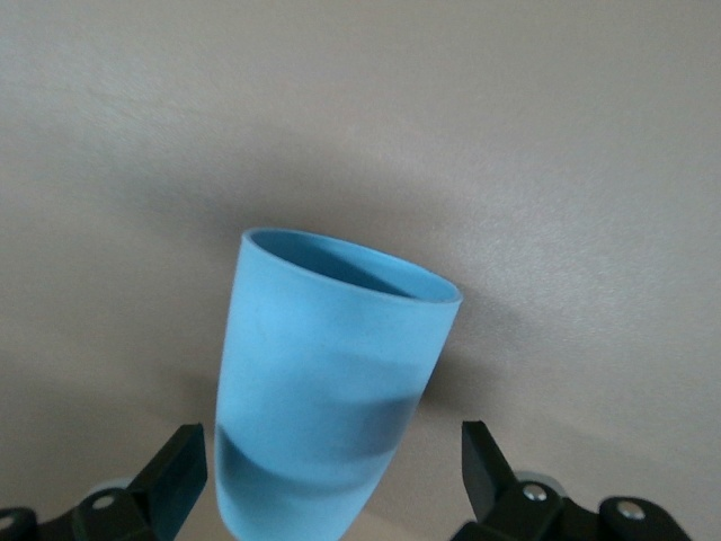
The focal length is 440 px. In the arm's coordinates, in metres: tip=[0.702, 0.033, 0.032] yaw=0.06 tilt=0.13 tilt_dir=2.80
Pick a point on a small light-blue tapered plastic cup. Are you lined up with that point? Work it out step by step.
Small light-blue tapered plastic cup: at (339, 324)
Spot straight below the gripper: (334, 431)
Offset right in the picture ≈ 0.009 m
Offset up in the picture ≈ 0.049 m
Picture right, in the arm's axes = (cos(yaw), sin(yaw)) = (cos(0.06), sin(0.06)) = (0.998, 0.060)
Picture up, in the arm's axes = (-sin(yaw), cos(yaw)) = (-0.060, 0.998)
Move = offset right × picture right + offset up × picture up = 0.009 × (0.998, 0.060) + 0.049 × (-0.060, 0.998) = (0.006, 0.049) m
New position = tip + move = (0.702, 0.033) + (0.006, 0.049) = (0.708, 0.082) m
Length of the move = √(0.006² + 0.049²) = 0.049 m
Lined up (within 0.02 m)? 0.049 ≥ 0.02, so no
